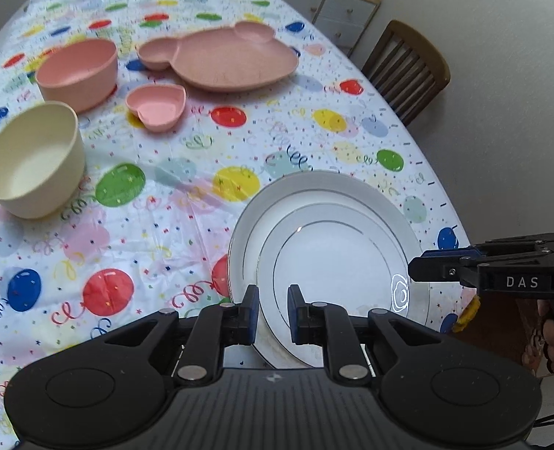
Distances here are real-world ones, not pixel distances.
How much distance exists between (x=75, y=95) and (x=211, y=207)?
20.8 cm

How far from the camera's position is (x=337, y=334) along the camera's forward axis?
7.8cm

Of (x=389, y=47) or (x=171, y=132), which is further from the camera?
(x=389, y=47)

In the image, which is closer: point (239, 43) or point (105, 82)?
point (105, 82)

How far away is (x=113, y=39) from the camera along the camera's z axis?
1.051ft

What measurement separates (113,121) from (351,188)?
0.28m

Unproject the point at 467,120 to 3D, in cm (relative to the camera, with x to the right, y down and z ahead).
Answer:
(71.2, -39.0, 78.7)

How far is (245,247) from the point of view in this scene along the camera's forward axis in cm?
22.3

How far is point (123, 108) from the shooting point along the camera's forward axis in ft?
0.88

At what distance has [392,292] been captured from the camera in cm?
24.7

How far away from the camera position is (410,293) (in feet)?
0.80

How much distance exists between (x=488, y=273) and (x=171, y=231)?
25.1 cm

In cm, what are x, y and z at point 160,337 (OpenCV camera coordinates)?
(-3.5, 3.4, 7.2)

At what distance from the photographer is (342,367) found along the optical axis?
6.1cm

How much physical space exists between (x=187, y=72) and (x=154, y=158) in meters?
0.15

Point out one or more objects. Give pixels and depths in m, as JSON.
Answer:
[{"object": "large white plate", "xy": [368, 198], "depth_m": 0.277}, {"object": "bench", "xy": [159, 216], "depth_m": 0.233}, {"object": "small white plate", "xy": [335, 271], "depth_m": 0.246}]

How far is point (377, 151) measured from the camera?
364 mm

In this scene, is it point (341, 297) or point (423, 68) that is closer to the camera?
point (341, 297)
